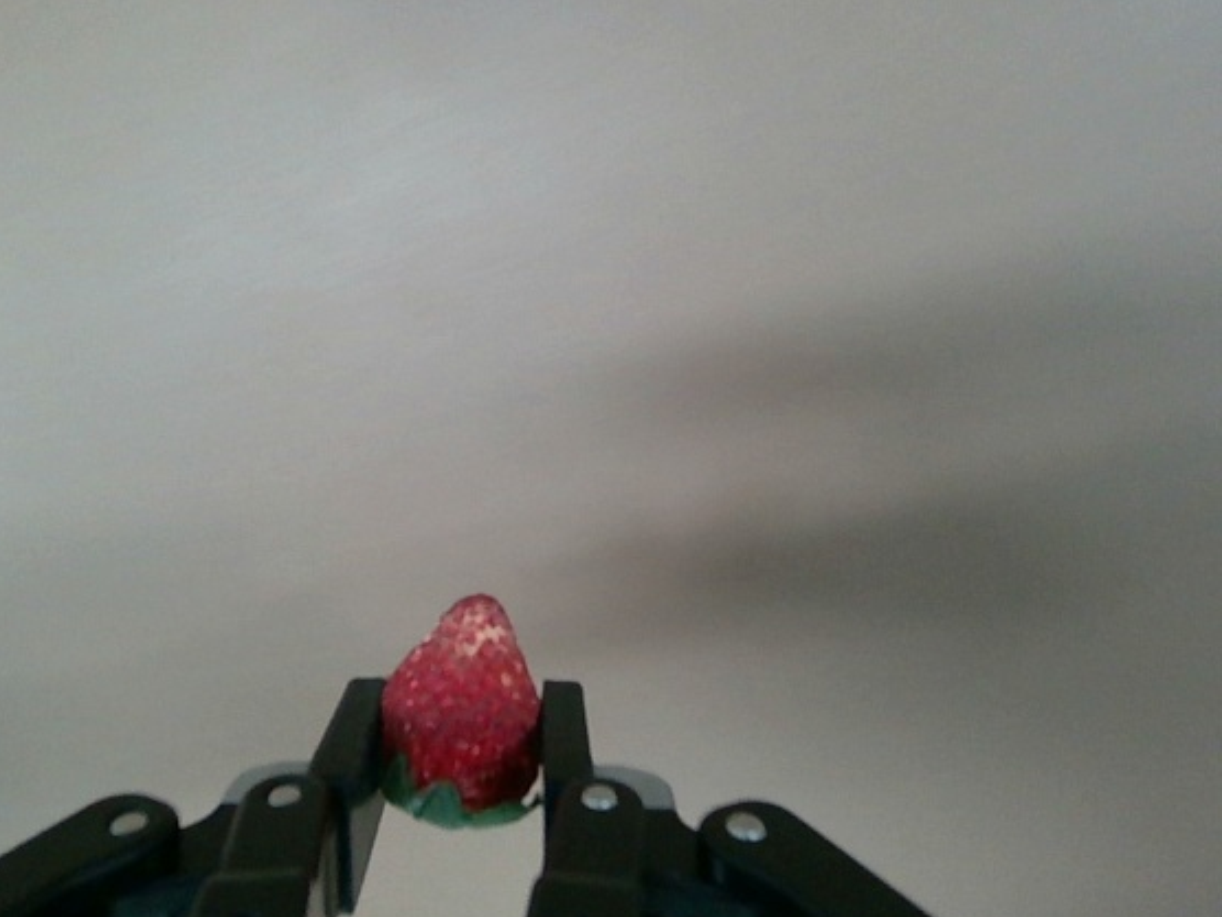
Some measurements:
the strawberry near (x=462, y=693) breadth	3 cm
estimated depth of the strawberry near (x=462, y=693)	14 cm
